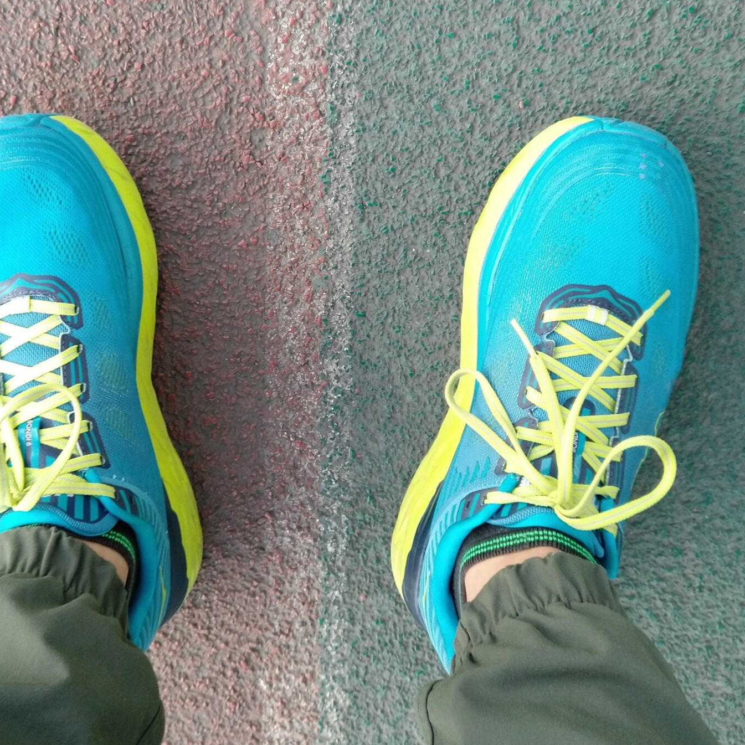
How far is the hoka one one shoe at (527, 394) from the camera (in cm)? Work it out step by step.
Edges: (594, 118), (447, 669)
True size across the view ≈ 29.4 cm
Size in the image = √((594 − 447)² + (669 − 118)²) = 570 px
Focal length ≈ 1100 px
Distance = focal length × true size ÷ size in the image = 1100 × 29.4 ÷ 570 = 56.7 cm
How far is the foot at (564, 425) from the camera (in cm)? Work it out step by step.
Edges: (592, 118), (446, 670)
True size across the view ≈ 29.4 cm
Size in the image = √((592 − 446)² + (670 − 118)²) = 571 px
Distance = focal length × true size ÷ size in the image = 1100 × 29.4 ÷ 571 = 56.6 cm
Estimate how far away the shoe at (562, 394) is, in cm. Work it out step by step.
Edges: (593, 118), (447, 670)
True size across the view ≈ 29.4 cm
Size in the image = √((593 − 447)² + (670 − 118)²) = 571 px
Distance = focal length × true size ÷ size in the image = 1100 × 29.4 ÷ 571 = 56.6 cm
